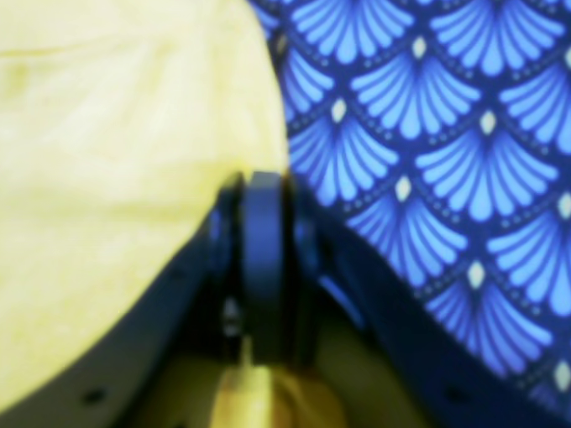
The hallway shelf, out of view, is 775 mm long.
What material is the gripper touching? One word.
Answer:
Fabric
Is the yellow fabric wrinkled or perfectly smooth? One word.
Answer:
Wrinkled
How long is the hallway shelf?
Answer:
775 mm
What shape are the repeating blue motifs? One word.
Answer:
Fans
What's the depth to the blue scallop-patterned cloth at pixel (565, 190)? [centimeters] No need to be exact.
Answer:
11
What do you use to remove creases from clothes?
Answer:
An iron
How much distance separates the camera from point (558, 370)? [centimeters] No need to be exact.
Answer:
10
